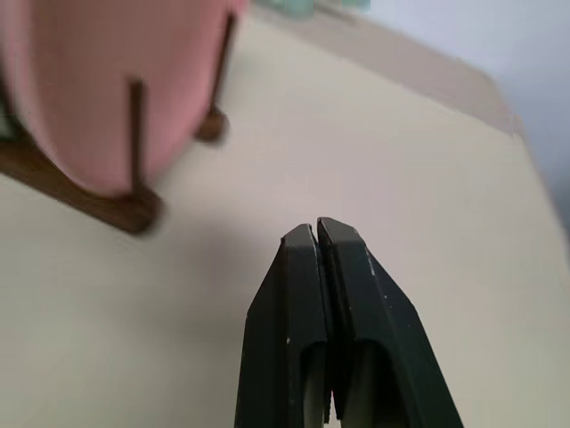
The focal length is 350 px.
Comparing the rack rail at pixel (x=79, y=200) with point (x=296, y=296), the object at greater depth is the rack rail at pixel (x=79, y=200).
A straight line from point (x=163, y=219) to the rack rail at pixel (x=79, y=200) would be 4.9 centimeters long.
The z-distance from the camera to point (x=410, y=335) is 6.0 centimeters.
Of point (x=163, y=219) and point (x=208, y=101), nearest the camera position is point (x=163, y=219).
